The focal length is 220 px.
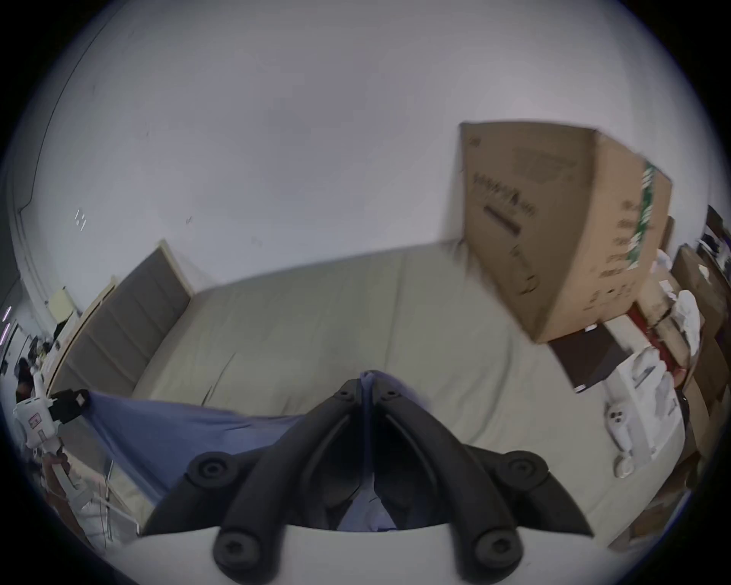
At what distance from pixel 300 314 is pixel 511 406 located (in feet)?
2.155

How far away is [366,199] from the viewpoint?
81.3 cm

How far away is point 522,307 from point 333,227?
758 mm

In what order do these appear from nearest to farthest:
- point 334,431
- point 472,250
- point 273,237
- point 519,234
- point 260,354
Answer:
point 334,431, point 519,234, point 260,354, point 472,250, point 273,237

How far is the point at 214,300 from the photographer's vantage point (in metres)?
0.928

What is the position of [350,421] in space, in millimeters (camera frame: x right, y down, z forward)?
(-6, 51, 77)

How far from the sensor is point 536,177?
338mm

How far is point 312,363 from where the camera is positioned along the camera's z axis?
0.541 meters

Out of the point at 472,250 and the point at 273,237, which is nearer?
the point at 472,250

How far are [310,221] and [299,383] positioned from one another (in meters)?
0.645

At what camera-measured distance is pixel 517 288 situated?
1.680 feet

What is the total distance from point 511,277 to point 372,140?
664 mm

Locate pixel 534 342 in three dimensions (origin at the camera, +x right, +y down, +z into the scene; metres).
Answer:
(0.439, 0.128, 0.441)

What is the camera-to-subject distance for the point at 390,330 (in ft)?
1.917

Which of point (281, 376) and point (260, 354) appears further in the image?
point (260, 354)

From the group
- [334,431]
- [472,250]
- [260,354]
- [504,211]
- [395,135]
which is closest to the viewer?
[334,431]

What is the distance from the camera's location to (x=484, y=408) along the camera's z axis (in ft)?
1.183

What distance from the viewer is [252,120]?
58.0 cm

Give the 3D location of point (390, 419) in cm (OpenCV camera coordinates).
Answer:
(0.9, 4.8, 7.3)

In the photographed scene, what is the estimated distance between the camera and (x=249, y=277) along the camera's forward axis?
102.7cm

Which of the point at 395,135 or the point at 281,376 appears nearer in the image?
the point at 281,376

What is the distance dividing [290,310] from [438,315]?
494 mm

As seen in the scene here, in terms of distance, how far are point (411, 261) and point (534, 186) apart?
0.534 metres
